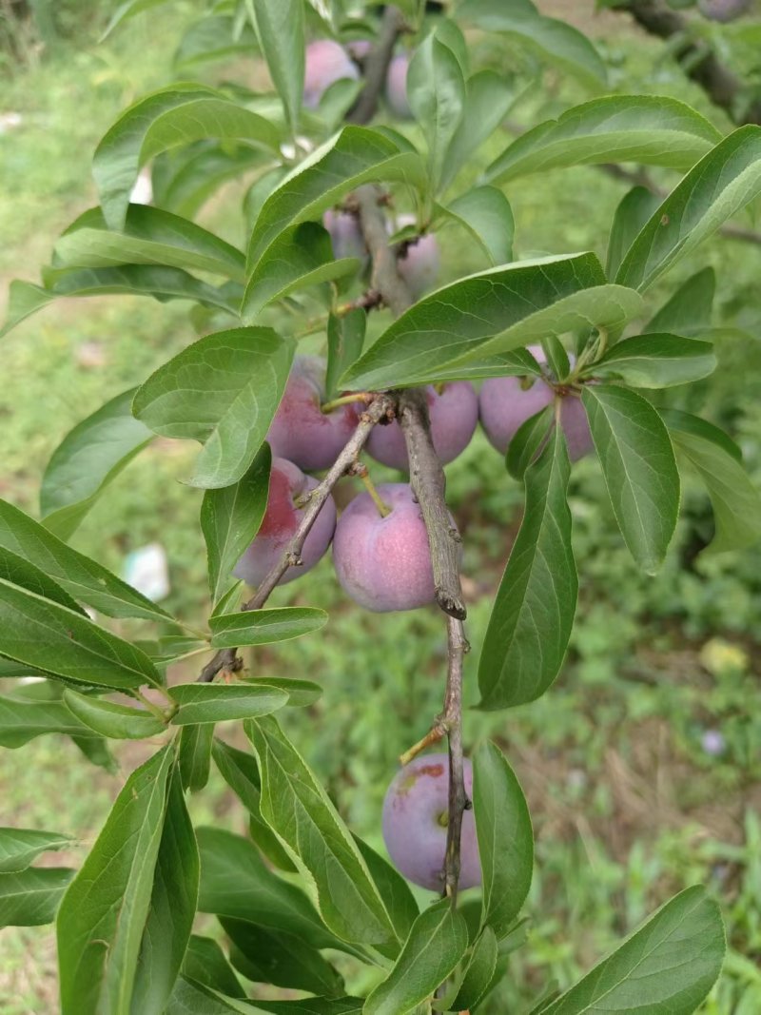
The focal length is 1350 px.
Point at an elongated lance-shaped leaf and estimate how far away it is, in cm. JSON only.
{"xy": [533, 591], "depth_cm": 44.8}
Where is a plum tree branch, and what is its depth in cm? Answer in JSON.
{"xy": [303, 527], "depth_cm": 41.0}
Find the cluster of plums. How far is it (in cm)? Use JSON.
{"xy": [363, 526], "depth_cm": 44.7}
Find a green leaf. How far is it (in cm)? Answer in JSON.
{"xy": [488, 319], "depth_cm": 37.6}
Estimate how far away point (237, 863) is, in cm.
46.4
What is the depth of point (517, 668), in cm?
45.2
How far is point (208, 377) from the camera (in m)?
0.412
